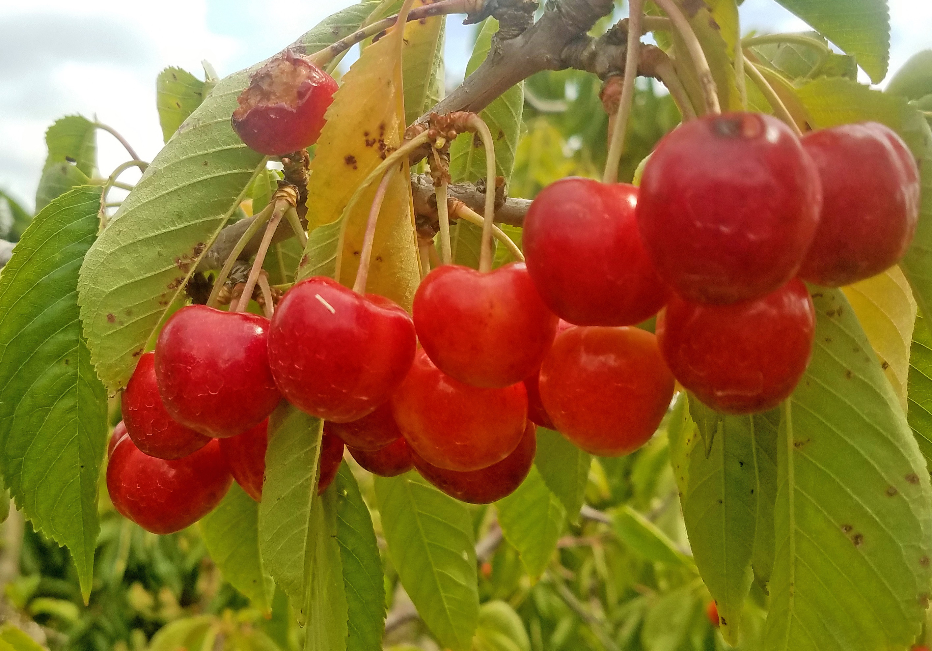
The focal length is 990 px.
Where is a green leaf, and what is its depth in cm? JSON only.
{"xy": [289, 500], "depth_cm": 17.7}
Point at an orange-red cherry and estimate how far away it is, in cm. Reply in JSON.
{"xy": [739, 348], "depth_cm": 13.8}
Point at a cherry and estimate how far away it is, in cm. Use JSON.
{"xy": [728, 206], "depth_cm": 12.2}
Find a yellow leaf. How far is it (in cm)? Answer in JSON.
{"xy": [886, 323], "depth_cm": 17.1}
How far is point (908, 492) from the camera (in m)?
0.162
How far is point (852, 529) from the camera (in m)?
0.166
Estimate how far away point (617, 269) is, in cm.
13.9
